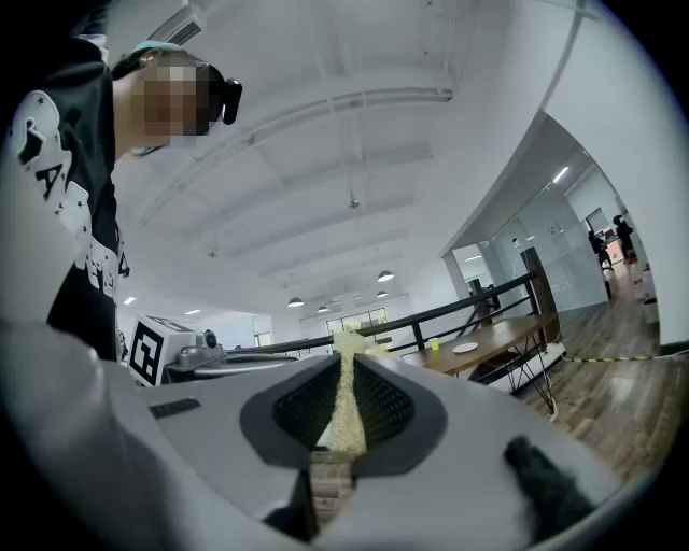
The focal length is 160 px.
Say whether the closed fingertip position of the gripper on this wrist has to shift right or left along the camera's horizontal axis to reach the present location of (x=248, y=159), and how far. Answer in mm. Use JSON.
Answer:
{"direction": "left", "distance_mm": 1567}

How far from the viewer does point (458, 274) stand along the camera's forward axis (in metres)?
3.72

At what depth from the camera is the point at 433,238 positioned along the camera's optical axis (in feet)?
12.02

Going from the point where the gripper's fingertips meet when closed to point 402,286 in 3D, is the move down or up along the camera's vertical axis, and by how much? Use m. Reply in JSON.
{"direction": "down", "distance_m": 0.460}

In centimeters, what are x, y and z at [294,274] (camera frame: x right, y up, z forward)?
(-201.3, 1.2, 596.4)

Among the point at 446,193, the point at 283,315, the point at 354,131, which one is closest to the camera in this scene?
the point at 354,131

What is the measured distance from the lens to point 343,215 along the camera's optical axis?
396.1 centimetres

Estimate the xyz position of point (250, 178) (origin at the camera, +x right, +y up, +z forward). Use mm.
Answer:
(-1703, 1706, 2340)

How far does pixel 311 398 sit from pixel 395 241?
19.061 ft

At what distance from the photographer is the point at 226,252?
3.96 meters

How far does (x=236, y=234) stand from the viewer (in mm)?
3466

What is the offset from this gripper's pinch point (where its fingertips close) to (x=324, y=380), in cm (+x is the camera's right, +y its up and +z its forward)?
(-0.7, -1.0, -2.0)

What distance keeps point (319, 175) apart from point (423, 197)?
8.049 ft

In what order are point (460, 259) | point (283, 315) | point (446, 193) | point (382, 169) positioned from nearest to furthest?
point (446, 193) < point (382, 169) < point (460, 259) < point (283, 315)

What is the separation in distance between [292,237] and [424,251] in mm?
3710

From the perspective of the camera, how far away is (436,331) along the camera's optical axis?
8.423 feet

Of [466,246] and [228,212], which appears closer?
[228,212]

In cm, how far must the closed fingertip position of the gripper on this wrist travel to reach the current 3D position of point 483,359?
90.7

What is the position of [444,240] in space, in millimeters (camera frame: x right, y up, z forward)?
(2126, 768, 3227)

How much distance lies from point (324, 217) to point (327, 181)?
1.22m

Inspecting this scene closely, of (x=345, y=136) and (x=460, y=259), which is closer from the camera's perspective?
(x=345, y=136)

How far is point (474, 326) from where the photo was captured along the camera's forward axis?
2.48 m

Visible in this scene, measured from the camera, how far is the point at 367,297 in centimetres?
694.6

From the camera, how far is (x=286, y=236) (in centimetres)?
407.1

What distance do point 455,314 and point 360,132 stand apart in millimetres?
3518

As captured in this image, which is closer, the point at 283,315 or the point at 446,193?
the point at 446,193

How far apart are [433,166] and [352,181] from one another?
1641mm
